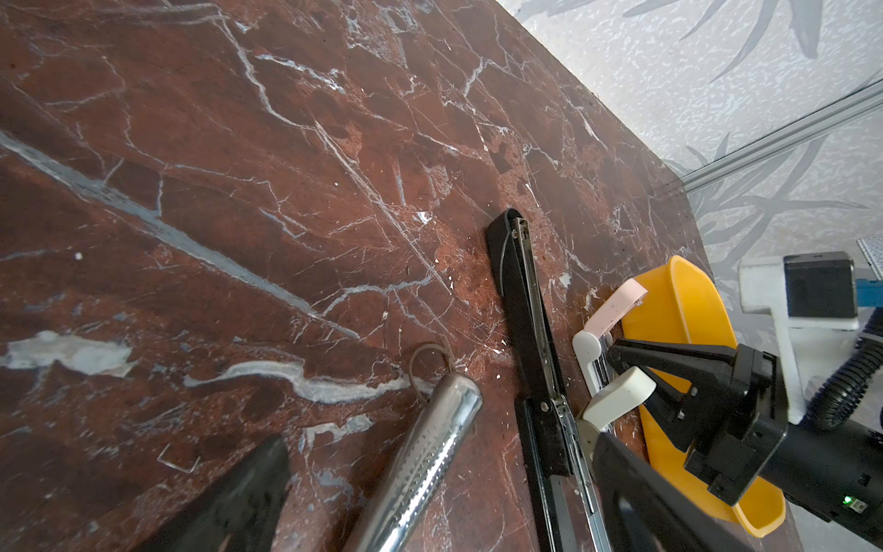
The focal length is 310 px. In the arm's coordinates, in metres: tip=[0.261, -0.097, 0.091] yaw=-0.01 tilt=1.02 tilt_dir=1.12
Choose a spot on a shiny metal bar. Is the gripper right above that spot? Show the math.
Shiny metal bar: at (415, 472)
Where the gripper would land: (340, 441)
Offset right in the picture: about 0.027 m
Offset up in the picture: about -0.012 m
Picture right, in the arm's axes = (cos(yaw), sin(yaw)) = (cos(-0.01), sin(-0.01)) = (1.000, -0.010)
Picture up, in the arm's axes = (-sin(yaw), cos(yaw)) = (0.010, 1.000)
Move = offset right * picture right + offset up * picture up = 0.027 * (1.000, -0.010) + (-0.012) * (0.010, 1.000) = (0.027, -0.012) m
Target = tip + move = (0.261, -0.097) + (0.027, -0.012) = (0.288, -0.109) m
Distance to move = sqrt(0.027^2 + (-0.012)^2) = 0.030 m
Lined up (within 0.02 m)? 0.030 >= 0.02, so no
